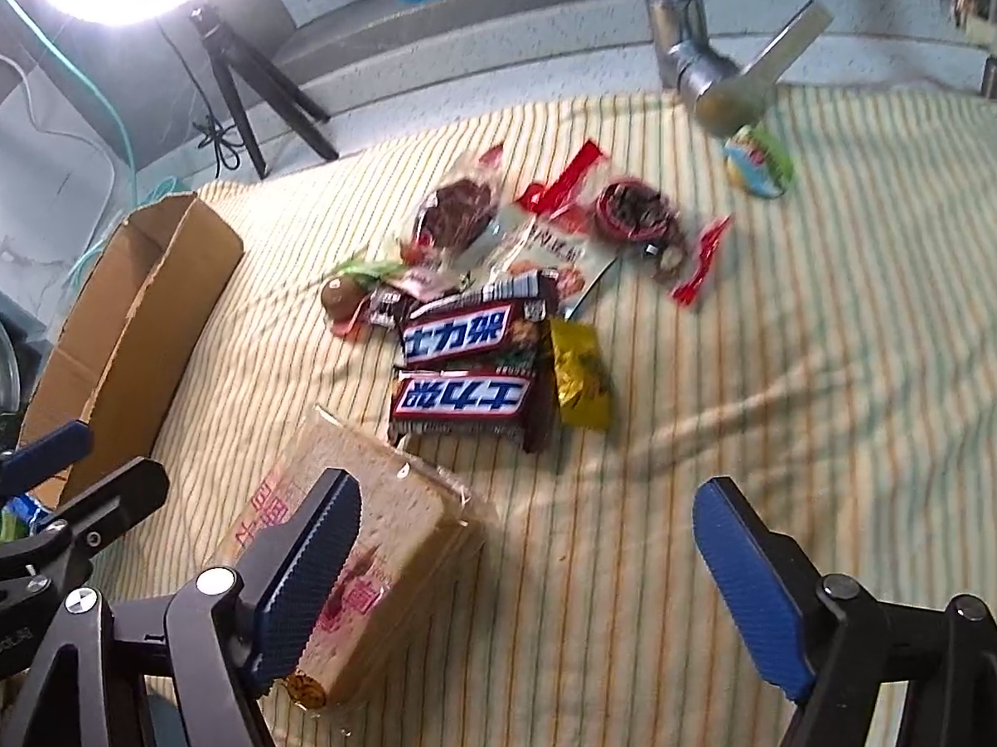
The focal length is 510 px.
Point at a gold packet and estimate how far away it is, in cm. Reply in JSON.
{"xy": [581, 383], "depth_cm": 19.6}
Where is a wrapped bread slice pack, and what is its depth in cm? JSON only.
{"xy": [387, 550], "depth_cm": 17.3}
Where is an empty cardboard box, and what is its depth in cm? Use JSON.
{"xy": [128, 326], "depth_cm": 26.2}
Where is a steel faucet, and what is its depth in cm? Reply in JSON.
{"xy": [675, 3], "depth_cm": 23.6}
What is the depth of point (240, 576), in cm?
7.1
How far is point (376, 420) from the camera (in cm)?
24.3
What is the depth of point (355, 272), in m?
0.277
